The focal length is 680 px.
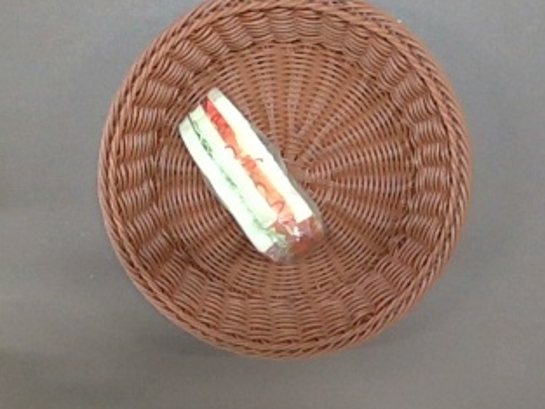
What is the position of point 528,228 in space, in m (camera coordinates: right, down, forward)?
(0.228, 0.022, 0.600)

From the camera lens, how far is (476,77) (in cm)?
58.1

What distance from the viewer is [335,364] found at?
61.8 centimetres

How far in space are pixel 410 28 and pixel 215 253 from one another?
0.25 m

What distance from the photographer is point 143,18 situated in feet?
1.88

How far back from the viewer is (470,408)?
625mm

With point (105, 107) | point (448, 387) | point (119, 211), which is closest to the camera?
point (119, 211)

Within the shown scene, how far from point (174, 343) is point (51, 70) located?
0.26 meters

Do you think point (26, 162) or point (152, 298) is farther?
point (26, 162)

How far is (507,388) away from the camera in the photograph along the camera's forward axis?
62.3cm

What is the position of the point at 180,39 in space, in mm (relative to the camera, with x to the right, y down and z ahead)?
(-69, -122, 520)

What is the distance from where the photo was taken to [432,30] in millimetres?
576

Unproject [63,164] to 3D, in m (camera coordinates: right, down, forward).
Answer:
(-0.180, -0.034, 0.590)

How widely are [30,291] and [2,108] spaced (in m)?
0.16

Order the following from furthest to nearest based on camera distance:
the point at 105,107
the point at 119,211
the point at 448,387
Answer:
the point at 448,387
the point at 105,107
the point at 119,211

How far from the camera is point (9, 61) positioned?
22.73 inches

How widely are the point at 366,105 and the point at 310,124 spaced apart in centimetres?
4.9

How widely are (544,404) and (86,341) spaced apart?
1.432ft

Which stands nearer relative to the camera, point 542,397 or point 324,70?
point 324,70

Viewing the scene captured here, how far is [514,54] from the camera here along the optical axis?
57.9cm

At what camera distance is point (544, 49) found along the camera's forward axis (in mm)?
579

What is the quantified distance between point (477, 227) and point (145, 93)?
12.10 inches

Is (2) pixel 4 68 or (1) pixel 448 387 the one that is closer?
(2) pixel 4 68
